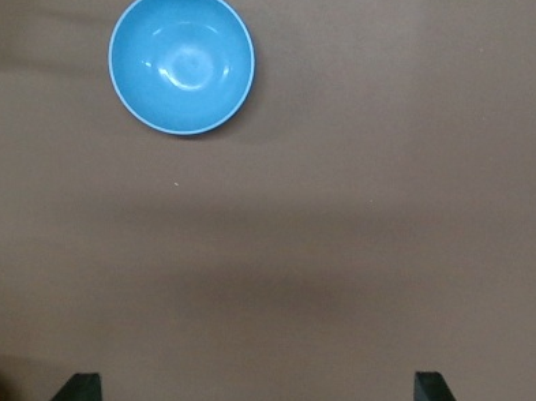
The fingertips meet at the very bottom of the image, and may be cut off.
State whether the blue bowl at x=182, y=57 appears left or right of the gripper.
Left.

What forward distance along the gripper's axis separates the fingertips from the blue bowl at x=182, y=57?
~0.377 m.

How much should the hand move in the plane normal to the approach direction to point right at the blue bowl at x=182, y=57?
Left by 0.102 m; up by 0.155 m.

